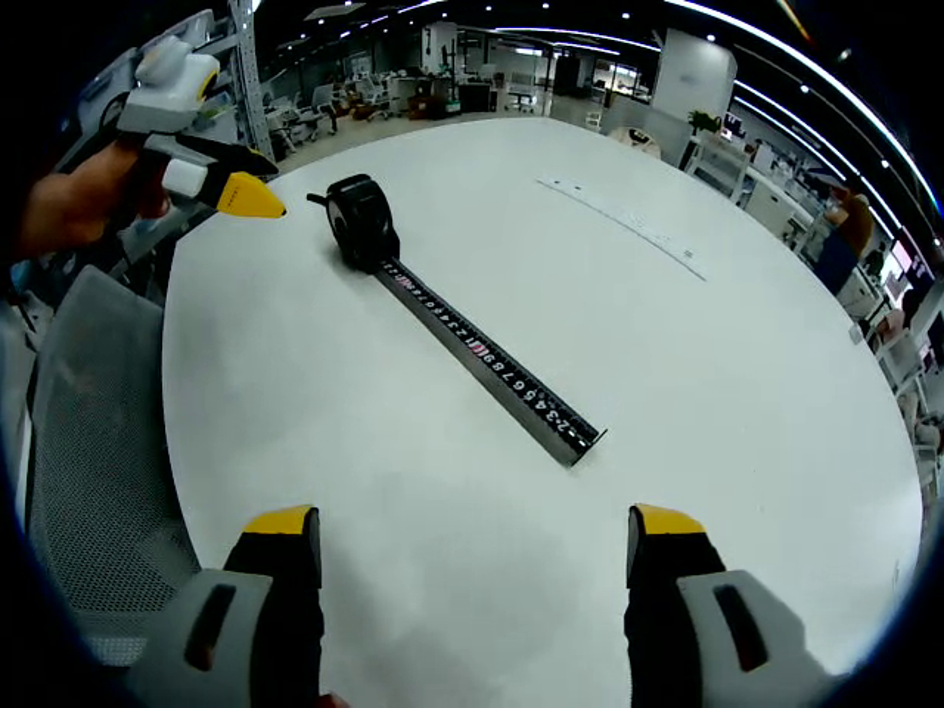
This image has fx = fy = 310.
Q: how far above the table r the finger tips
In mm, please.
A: about 51 millimeters
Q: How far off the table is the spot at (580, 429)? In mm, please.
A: about 17 millimeters
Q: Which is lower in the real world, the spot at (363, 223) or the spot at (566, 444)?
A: the spot at (566, 444)
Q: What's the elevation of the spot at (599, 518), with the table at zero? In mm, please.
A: about 0 millimeters
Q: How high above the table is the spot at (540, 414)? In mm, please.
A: about 16 millimeters
